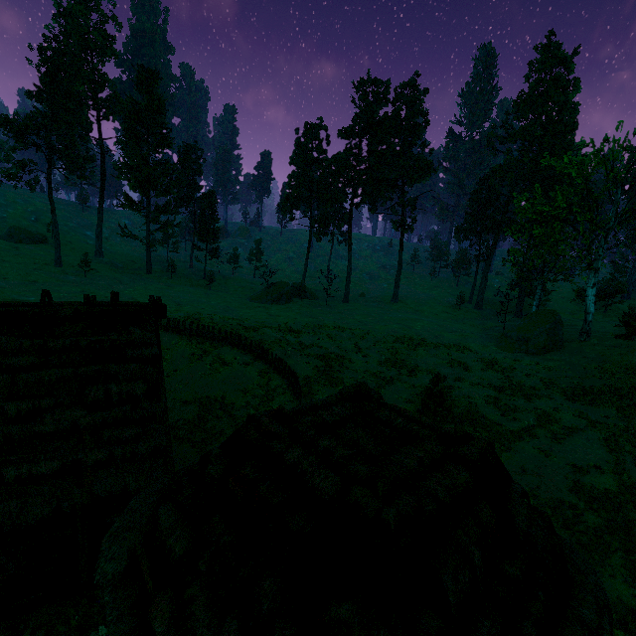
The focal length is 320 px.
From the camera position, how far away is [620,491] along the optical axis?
13.9 meters

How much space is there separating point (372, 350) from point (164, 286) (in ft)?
123

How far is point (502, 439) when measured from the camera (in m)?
17.6

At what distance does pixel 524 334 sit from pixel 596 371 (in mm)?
8230

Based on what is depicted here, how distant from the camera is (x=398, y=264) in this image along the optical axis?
57.5 meters

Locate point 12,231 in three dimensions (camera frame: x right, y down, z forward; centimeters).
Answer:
(-5168, -1471, 5378)

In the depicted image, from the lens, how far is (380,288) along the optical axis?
71.1 metres

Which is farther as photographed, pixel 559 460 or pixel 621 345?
pixel 621 345

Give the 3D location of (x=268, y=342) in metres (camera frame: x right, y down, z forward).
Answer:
(-4.29, 2.12, 27.72)

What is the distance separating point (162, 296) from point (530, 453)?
4423 cm

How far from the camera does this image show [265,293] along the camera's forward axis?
1984 inches

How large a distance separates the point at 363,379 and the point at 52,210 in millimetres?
52193

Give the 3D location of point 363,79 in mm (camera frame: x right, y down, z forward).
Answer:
(7136, -37562, 50188)

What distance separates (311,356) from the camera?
89.4ft

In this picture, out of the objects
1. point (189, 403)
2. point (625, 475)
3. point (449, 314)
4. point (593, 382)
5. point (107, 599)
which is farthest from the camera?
point (449, 314)

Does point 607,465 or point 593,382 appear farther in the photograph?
point 593,382

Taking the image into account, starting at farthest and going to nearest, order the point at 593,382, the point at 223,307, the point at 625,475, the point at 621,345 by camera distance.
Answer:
the point at 223,307 > the point at 621,345 > the point at 593,382 > the point at 625,475

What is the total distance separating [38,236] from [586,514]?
77759 millimetres

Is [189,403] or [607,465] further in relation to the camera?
[189,403]

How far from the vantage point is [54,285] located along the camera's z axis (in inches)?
1617

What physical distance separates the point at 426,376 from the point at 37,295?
42.3 m

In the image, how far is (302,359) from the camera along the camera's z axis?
26.3m

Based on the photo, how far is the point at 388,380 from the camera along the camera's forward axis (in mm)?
25031
